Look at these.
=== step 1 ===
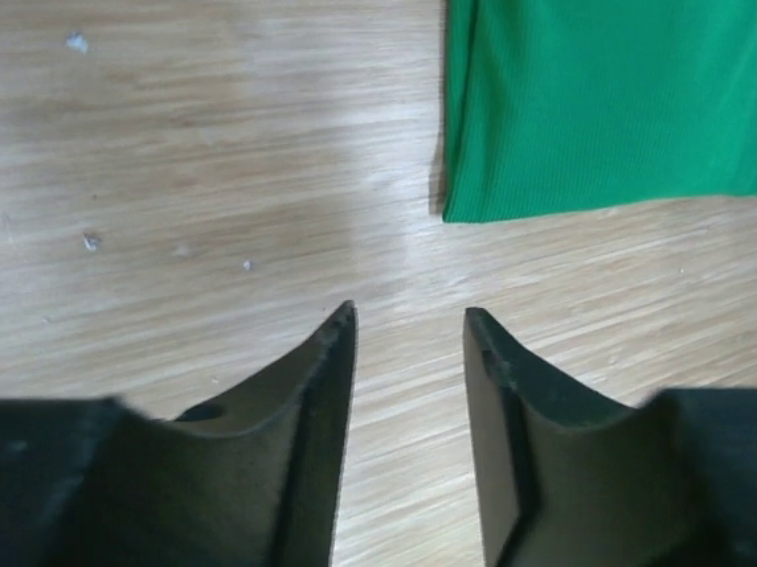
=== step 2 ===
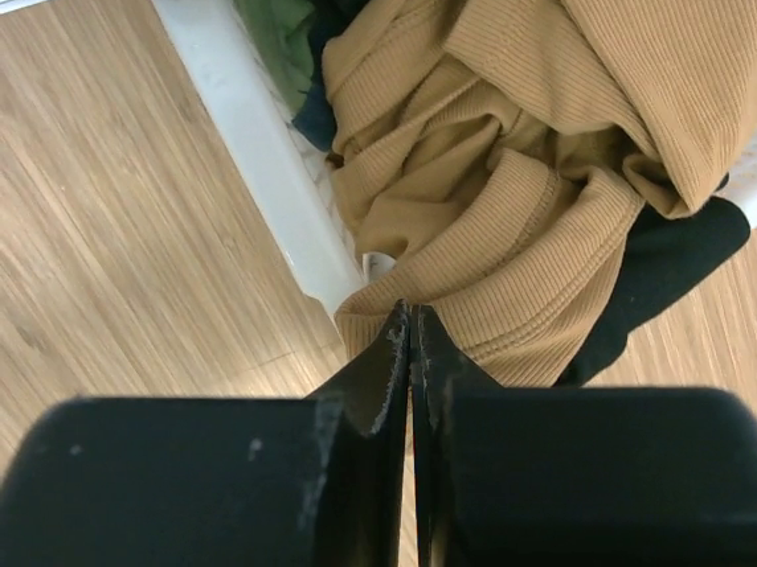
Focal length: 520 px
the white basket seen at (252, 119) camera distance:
14 centimetres
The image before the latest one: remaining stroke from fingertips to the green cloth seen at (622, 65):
8 centimetres
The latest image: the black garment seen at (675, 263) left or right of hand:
right
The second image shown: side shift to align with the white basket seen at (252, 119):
4 centimetres to the left
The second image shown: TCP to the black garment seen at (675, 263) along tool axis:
4 centimetres
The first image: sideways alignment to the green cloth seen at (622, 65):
7 centimetres to the right
